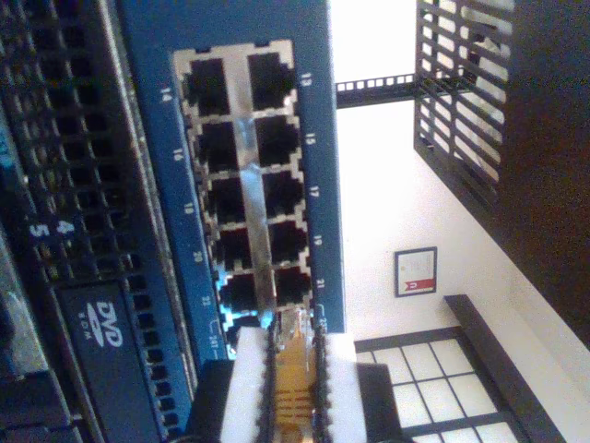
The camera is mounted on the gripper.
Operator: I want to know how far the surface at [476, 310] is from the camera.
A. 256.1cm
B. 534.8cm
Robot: B
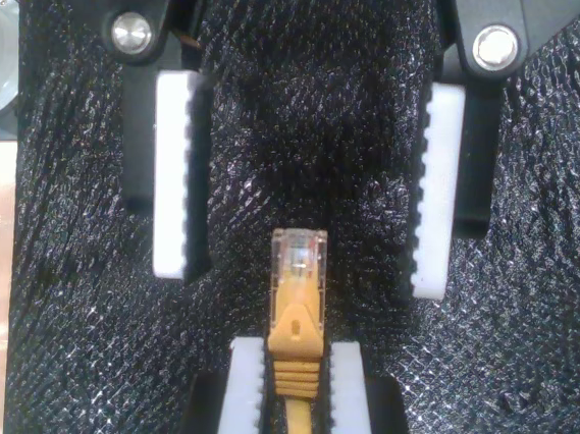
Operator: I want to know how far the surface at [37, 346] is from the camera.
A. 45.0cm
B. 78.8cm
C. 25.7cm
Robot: A
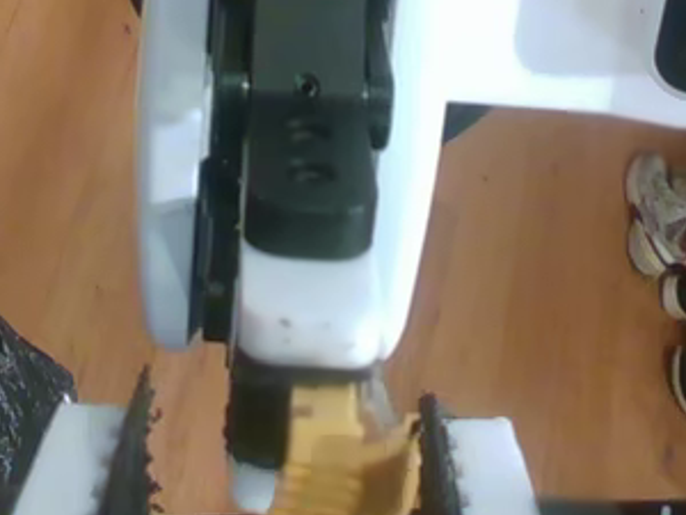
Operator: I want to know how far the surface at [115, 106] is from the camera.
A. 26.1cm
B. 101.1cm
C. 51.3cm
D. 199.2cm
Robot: D
